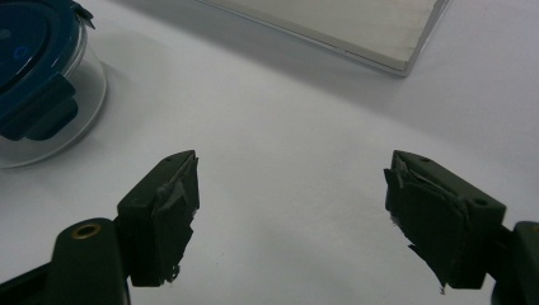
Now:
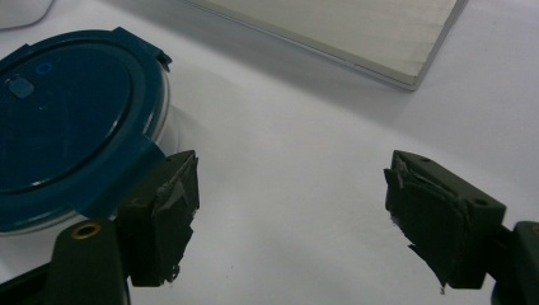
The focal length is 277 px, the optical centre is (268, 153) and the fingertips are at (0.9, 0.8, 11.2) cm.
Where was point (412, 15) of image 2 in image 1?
[404, 2]
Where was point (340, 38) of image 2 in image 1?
[330, 25]
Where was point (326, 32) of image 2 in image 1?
[316, 19]
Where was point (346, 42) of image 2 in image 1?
[336, 29]
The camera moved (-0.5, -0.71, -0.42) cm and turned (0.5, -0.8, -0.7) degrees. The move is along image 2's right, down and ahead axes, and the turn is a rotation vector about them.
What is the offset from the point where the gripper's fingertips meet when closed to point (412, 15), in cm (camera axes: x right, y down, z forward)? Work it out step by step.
Same point in image 1: (404, 2)
Lens distortion: small
Corrected for the turn = (404, 2) rotated by (-0.5, 0.8, 0.7) degrees = (410, 6)
Parallax in y = 6 - 15 = -9 px, too small to triangulate
Depth by eye ≈ 24.8 cm
Right of the camera ≈ 13.1 cm
Down from the camera ≈ -12.5 cm
Offset = (right, down, depth) - fingertips = (13.1, -12.5, 24.8) - (0.9, 0.8, 11.2) = (12.2, -13.3, 13.6) cm
If I closed now, would that point be between the fingertips? no
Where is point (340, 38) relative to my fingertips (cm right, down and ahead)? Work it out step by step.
Same point in image 1: (330, 25)
Lens distortion: small
Corrected for the turn = (330, 25) rotated by (-0.5, 0.8, 0.7) degrees = (335, 28)
Parallax in y = 28 - 38 = -10 px
Pixels from centre = 28 - 153 = -125 px
Depth = (focal length * move down - pixels from centre * move ahead) / parallax = (277 * (-0.71) - (-125) * (-0.42)) / (-10) = (-196.67 - 52.5) / (-10) = -249.17 / (-10) = 24.9 cm
Right of the camera = (x - centre x) * depth / focal length = (340 - 268) * 24.9 / 277 = 6.5 cm
Down from the camera = (y - centre y) * depth / focal length = (38 - 153) * 24.9 / 277 = -10.3 cm
Offset = (right, down, depth) - fingertips = (6.5, -10.3, 24.9) - (0.9, 0.8, 11.2) = (5.6, -11.1, 13.7) cm
If I closed now, would that point be between the fingertips? no
